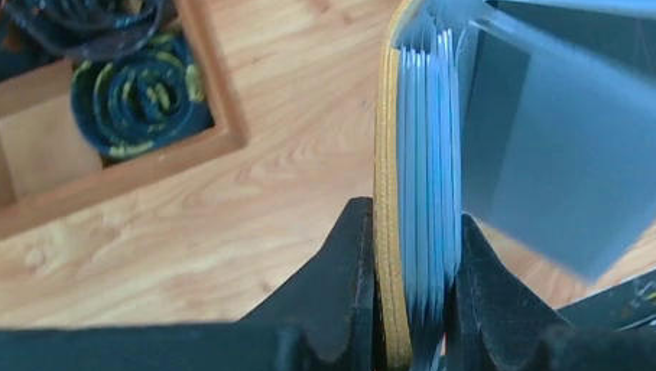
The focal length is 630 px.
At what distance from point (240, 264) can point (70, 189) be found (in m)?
0.123

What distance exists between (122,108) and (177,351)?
0.435 m

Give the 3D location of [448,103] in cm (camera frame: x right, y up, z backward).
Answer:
(2.0, 1.4, -10.3)

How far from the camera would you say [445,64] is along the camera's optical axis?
0.338 feet

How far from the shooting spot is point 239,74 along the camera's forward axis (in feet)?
1.584

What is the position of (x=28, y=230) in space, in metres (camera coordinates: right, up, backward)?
(-0.213, -0.031, -0.489)

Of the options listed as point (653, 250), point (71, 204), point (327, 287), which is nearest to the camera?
point (327, 287)

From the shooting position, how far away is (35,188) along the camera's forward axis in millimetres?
488

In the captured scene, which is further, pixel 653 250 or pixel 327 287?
pixel 653 250

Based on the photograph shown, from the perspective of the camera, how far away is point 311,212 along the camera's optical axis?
46.0 cm

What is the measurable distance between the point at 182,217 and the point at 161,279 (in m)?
0.046

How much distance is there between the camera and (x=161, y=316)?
467 mm

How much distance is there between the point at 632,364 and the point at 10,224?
19.19 inches

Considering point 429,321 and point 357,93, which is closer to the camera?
point 429,321

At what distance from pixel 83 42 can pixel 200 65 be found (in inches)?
2.88

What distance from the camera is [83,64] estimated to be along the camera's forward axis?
42.8 centimetres

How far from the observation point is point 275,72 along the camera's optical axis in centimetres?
47.8

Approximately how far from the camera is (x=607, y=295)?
16.63 inches

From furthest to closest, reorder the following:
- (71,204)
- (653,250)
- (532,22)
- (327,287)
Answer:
1. (71,204)
2. (653,250)
3. (532,22)
4. (327,287)

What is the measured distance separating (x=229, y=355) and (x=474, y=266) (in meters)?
0.073

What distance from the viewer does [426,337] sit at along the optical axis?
0.098m

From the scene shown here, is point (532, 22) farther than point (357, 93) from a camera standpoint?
No

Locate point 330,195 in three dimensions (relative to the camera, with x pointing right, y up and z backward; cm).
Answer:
(0.3, -0.7, -46.0)
